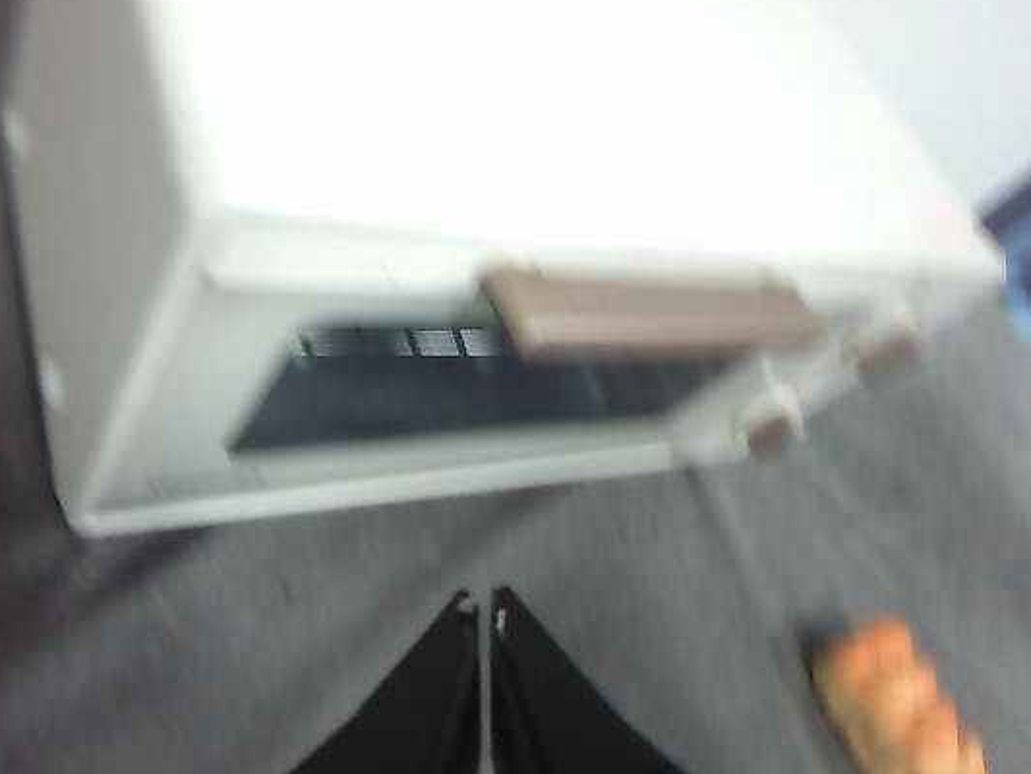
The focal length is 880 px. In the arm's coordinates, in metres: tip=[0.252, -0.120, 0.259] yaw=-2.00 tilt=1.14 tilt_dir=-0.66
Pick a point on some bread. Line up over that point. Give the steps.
Bread: pixel (921, 761)
Where the gripper would land: below the image
Error right in the image: about 0.341 m
Error up in the image: about 0.101 m
Image right, in the arm's axes = (cos(yaw), sin(yaw)) = (cos(-2.00), sin(-2.00)) = (-0.416, -0.909)
Image up, in the arm's axes = (-sin(yaw), cos(yaw)) = (0.909, -0.416)
Move = error right * image right + error up * image up = 0.341 * (-0.416, -0.909) + 0.101 * (0.909, -0.416) = (-0.050, -0.352) m
Target = tip + move = (0.252, -0.120) + (-0.050, -0.352) = (0.202, -0.472) m
Distance to move = sqrt((-0.050)^2 + (-0.352)^2) = 0.356 m
Already lined up (within 0.02 m)? 0.356 >= 0.02, so no
